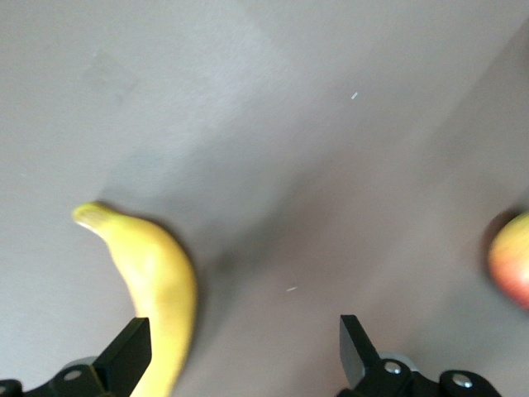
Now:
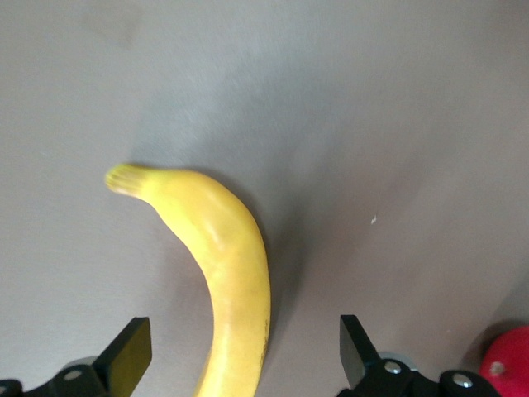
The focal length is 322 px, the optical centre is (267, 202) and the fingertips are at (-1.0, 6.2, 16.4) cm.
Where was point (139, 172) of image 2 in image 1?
[102, 213]
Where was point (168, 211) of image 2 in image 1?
[117, 253]
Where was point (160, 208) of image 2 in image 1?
[112, 246]
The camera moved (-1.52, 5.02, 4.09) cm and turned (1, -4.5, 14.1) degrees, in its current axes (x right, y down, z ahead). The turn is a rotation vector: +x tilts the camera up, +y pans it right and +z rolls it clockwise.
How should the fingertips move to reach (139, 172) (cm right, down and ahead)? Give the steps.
In image 1: (102, 213)
Lens distortion: small
With the camera's turn undone = (102, 213) rotated by (-1, 4.5, -14.1) degrees = (140, 254)
Disparity in y = 254 - 172 = 82 px
Pixels from centre = 254 - 202 = 52 px
Depth = (focal length * move down - pixels from centre * move ahead) / disparity = (322 * 5.02 - 52 * 4.09) / 82 = (1616.44 - 212.68) / 82 = 1403.76 / 82 = 17.1 cm
Right of the camera = (x - centre x) * depth / focal length = (139 - 267) * 17.1 / 322 = -6.8 cm
Down from the camera = (y - centre y) * depth / focal length = (172 - 202) * 17.1 / 322 = -1.6 cm
Offset = (right, down, depth) - fingertips = (-6.8, -1.6, 17.1) - (-1.0, 6.2, 16.4) = (-5.8, -7.8, 0.7) cm
Between the fingers? no
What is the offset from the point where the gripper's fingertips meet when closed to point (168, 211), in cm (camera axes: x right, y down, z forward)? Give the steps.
In image 1: (117, 253)
Lens distortion: small
With the camera's turn undone = (117, 253) rotated by (-1, 4.5, -14.1) degrees = (163, 288)
Disparity in y = 288 - 211 = 77 px
Pixels from centre = 288 - 202 = 86 px
Depth = (focal length * move down - pixels from centre * move ahead) / disparity = (322 * 5.02 - 86 * 4.09) / 77 = (1616.44 - 351.74) / 77 = 1264.7 / 77 = 16.4 cm
Right of the camera = (x - centre x) * depth / focal length = (168 - 267) * 16.4 / 322 = -5.0 cm
Down from the camera = (y - centre y) * depth / focal length = (211 - 202) * 16.4 / 322 = 0.5 cm
Offset = (right, down, depth) - fingertips = (-5.0, 0.5, 16.4) - (-1.0, 6.2, 16.4) = (-4.0, -5.7, 0.0) cm
Between the fingers? no
